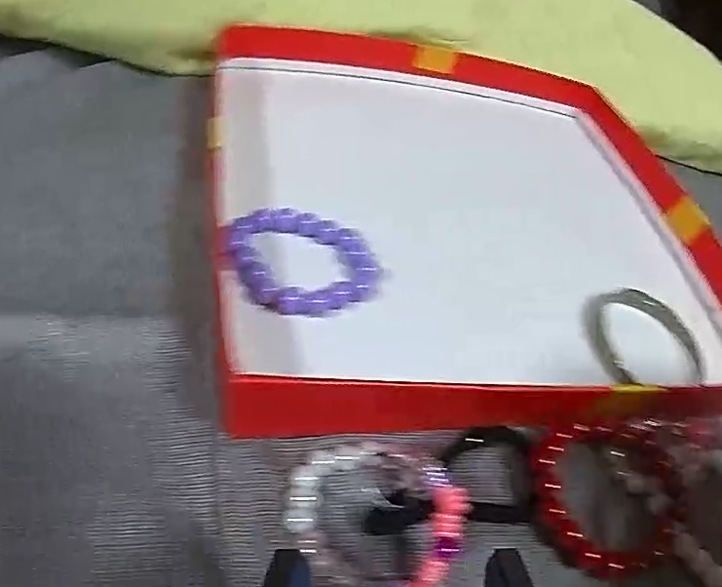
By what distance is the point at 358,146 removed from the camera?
1.000 feet

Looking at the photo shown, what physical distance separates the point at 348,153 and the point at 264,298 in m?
0.118

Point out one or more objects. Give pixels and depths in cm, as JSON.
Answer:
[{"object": "shallow red cardboard box", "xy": [487, 407], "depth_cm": 18.6}]

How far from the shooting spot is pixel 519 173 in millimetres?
329

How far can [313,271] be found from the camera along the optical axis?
229 millimetres

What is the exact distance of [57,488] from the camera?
0.148 meters

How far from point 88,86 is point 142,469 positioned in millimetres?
250

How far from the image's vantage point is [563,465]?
19.5cm

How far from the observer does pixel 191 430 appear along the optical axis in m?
0.175

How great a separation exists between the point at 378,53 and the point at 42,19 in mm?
208

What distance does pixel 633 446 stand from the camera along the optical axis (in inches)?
7.99

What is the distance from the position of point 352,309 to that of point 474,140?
0.556ft

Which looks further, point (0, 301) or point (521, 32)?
point (521, 32)

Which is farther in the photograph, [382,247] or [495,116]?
[495,116]

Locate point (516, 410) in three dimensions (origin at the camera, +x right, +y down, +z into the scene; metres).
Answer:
(0.052, 0.038, 0.192)

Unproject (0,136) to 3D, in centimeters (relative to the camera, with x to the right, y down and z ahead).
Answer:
(-18.3, -8.9, 26.0)

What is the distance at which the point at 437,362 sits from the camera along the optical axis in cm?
21.1
